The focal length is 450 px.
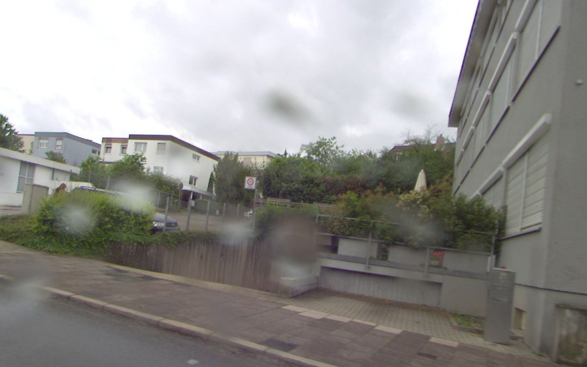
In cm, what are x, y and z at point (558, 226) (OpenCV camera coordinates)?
(395, 64, 716)

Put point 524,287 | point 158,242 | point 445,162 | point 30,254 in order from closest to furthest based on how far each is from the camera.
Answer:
point 524,287 → point 30,254 → point 158,242 → point 445,162

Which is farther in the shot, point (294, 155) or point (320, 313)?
point (294, 155)

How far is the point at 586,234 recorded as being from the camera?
704 cm

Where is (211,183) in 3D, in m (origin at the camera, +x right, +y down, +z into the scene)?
(-10.20, 0.00, 55.99)

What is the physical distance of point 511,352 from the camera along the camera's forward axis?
7058mm

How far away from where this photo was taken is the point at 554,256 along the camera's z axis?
23.3ft

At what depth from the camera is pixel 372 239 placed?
455 inches

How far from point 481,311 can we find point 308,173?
2448 cm

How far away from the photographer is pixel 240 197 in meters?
52.8

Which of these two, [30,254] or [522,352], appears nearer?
[522,352]

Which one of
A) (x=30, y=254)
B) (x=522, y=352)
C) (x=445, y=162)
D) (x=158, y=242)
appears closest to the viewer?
(x=522, y=352)

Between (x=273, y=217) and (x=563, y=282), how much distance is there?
15562 mm

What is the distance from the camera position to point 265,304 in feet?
26.1

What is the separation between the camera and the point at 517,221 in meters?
9.91

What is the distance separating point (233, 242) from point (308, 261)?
5.19 m

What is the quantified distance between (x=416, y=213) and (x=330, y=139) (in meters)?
57.6

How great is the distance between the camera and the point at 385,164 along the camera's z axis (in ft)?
106

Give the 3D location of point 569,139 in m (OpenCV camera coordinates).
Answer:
(4.13, -0.62, 7.33)

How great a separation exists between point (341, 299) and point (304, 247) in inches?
487

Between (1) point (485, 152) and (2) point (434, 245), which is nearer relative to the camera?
(2) point (434, 245)

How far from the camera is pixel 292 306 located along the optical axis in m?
8.11

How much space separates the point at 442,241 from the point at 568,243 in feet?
13.5
